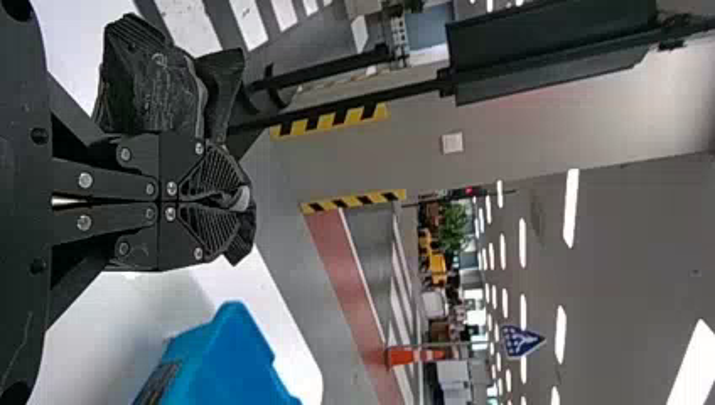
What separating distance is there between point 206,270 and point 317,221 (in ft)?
8.843

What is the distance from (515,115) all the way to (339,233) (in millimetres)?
2055

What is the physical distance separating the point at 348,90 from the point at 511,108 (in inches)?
45.55

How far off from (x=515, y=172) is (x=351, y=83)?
137.1 centimetres

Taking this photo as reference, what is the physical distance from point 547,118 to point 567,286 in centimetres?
371.1

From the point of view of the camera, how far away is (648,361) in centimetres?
338.6

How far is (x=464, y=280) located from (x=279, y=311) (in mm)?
8980

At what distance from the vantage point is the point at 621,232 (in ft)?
11.772

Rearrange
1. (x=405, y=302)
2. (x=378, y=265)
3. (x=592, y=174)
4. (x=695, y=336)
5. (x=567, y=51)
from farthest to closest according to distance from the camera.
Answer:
(x=405, y=302) → (x=378, y=265) → (x=592, y=174) → (x=695, y=336) → (x=567, y=51)

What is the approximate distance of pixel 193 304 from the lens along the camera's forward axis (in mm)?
425

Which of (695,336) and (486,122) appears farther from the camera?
(695,336)

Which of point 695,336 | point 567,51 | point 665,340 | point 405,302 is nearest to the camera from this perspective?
point 567,51

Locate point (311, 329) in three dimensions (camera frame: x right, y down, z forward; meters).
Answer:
(-0.351, 0.967, 2.734)

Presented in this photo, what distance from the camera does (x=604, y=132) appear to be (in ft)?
7.277

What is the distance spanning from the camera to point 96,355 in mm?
306

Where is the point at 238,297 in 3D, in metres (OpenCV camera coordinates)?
(-0.168, 0.136, 0.513)

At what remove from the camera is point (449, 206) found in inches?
351.88

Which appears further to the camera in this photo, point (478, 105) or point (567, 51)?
point (478, 105)

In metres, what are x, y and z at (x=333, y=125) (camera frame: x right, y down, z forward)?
(-0.162, -0.492, 2.380)

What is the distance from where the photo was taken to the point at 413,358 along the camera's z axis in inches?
187.14

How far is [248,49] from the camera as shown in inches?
91.84

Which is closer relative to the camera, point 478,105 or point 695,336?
point 478,105

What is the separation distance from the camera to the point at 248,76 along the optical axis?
2284 mm
